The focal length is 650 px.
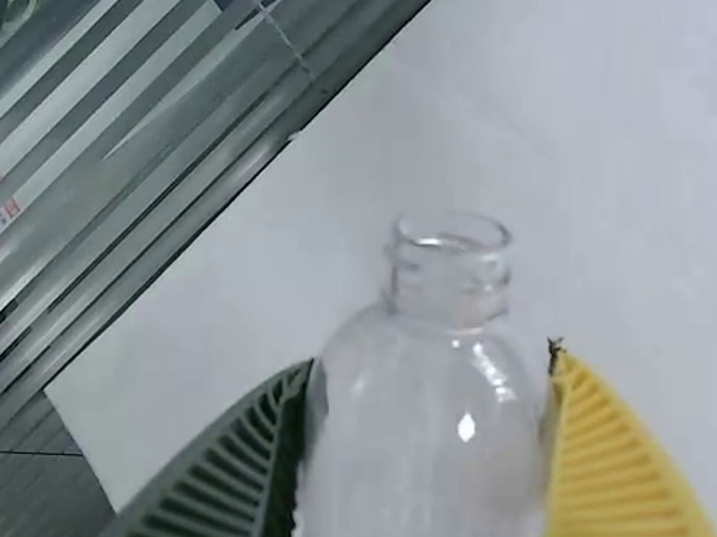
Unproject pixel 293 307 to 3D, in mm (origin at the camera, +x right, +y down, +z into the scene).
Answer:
(-34, 21, 341)

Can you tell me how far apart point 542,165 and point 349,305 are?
4.64 inches

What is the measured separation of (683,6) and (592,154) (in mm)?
86

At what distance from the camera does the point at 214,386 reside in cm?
34.5

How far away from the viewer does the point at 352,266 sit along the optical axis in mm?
335

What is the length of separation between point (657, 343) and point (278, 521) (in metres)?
0.23

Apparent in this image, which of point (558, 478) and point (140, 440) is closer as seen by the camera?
point (558, 478)

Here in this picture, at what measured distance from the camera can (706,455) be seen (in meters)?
0.26

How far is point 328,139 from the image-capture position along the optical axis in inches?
14.14

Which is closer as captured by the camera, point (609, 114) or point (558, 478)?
point (558, 478)

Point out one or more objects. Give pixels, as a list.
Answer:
- clear bottle [430,442]

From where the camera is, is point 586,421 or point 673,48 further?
point 673,48

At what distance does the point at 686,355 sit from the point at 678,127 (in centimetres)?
10.6

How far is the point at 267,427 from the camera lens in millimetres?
106

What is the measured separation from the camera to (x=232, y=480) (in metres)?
0.10

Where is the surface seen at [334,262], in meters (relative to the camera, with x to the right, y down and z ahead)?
(-0.013, -0.003, 0.339)

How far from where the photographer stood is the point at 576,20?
326 millimetres

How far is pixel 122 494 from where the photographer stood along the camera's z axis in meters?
0.35
